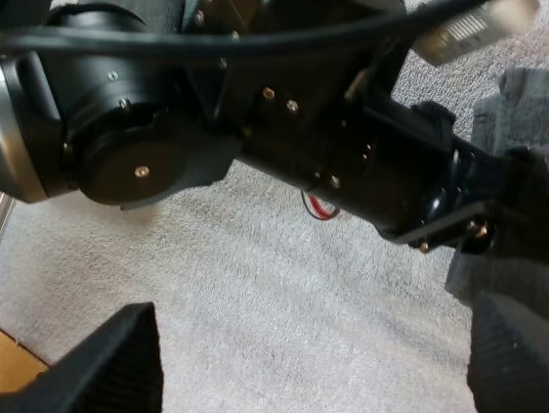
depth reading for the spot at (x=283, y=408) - 43.3 centimeters
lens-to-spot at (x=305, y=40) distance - 19.1 centimeters
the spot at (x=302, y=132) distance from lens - 23.0 centimeters
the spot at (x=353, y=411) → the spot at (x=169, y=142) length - 26.7 centimeters
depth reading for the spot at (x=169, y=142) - 21.5 centimeters
